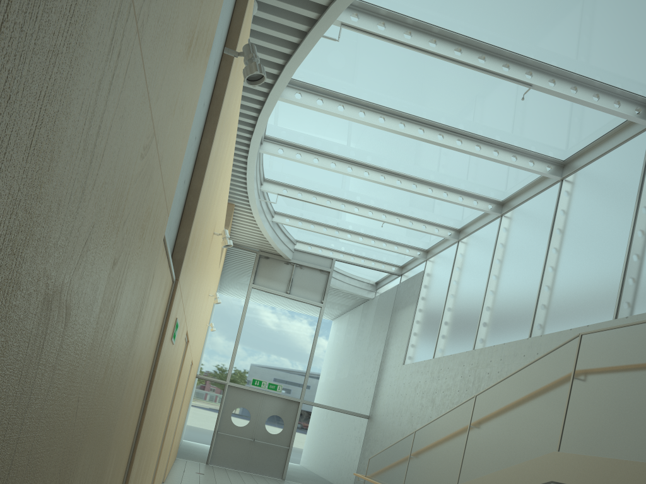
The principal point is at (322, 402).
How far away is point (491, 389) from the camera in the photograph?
5.64m

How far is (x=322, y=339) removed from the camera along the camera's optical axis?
47.0 feet

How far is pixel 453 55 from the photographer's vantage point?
5944 mm

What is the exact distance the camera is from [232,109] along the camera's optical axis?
159 inches

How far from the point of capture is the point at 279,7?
17.5 ft

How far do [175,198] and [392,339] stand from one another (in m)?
11.8

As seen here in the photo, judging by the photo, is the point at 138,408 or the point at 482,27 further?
the point at 482,27

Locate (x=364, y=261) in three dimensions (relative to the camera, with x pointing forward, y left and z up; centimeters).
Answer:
(1460, -114, 385)

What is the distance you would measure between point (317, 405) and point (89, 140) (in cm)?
1331

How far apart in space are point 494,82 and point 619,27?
147 centimetres

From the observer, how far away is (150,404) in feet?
10.6

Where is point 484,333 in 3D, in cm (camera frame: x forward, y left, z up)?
(943, -285, 122)

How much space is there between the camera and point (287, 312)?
14126 millimetres

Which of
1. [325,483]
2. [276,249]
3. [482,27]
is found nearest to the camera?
[482,27]

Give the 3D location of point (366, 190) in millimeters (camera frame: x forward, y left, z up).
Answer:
(10254, -839, 4065)

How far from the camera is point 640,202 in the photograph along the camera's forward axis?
6.44m

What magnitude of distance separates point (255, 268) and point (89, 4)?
13.5m

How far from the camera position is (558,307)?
7.52 metres

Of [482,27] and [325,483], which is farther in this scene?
[325,483]

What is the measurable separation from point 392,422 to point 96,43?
39.6 ft

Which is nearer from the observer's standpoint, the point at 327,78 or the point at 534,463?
the point at 534,463

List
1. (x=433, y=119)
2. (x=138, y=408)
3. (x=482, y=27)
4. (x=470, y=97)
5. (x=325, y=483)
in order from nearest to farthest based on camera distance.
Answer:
(x=138, y=408)
(x=482, y=27)
(x=470, y=97)
(x=433, y=119)
(x=325, y=483)

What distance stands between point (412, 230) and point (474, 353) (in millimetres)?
3882
